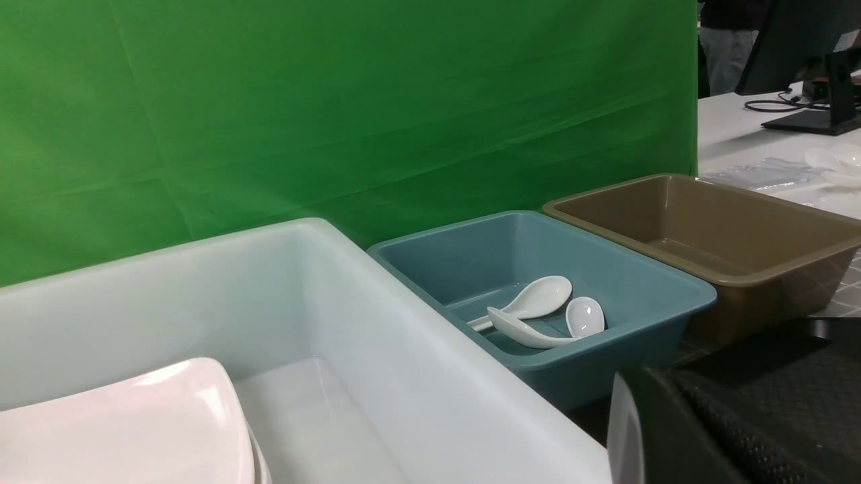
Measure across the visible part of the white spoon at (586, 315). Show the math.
Actual size ~ 3.8 cm
Edge pixels: (566, 321), (602, 311)
Size in the image = sqrt((602 - 566)**2 + (321 - 311)**2) = 37 px
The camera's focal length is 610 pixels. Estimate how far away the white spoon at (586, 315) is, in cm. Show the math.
Depth = focal length * actual size / size in the image = 610 * 3.8 / 37 = 62.6 cm
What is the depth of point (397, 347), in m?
0.434
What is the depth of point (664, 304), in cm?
56.5
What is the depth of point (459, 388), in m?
0.356
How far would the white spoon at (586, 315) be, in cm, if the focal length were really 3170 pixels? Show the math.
Depth = focal length * actual size / size in the image = 3170 * 3.8 / 37 = 325.6 cm
